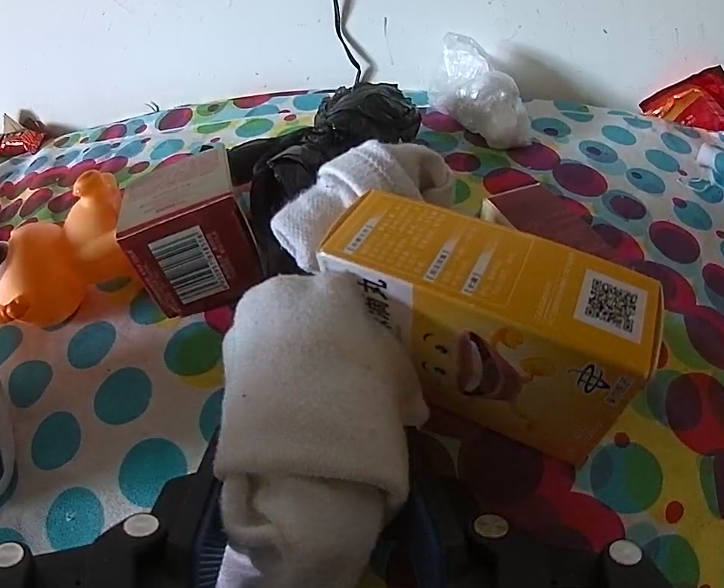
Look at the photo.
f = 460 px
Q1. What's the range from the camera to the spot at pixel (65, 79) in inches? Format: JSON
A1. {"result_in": 11.8}

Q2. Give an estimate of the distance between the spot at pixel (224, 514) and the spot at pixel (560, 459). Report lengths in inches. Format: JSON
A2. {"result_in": 3.7}

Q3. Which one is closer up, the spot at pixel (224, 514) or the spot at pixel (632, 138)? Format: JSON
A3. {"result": "spot at pixel (224, 514)"}

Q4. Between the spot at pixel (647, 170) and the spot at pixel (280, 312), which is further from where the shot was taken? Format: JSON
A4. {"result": "spot at pixel (647, 170)"}

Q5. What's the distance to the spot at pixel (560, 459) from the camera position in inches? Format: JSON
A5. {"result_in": 4.7}

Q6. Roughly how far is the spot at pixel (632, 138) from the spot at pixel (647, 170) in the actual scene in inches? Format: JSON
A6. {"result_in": 1.5}

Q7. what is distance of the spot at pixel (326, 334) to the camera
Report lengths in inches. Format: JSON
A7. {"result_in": 3.9}

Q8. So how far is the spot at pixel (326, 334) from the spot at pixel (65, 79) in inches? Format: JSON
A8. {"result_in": 14.4}

